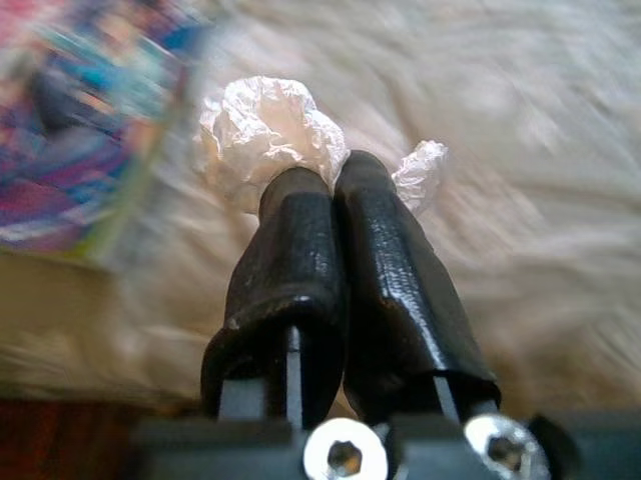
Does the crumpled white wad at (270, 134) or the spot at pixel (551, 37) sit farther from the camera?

The spot at pixel (551, 37)

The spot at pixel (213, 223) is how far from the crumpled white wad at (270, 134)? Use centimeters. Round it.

13 cm

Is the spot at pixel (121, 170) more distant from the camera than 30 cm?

Nope

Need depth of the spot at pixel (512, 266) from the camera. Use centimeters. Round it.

20 cm

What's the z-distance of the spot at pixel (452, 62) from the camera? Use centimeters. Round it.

24 cm

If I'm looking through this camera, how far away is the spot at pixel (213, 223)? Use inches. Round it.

8 in

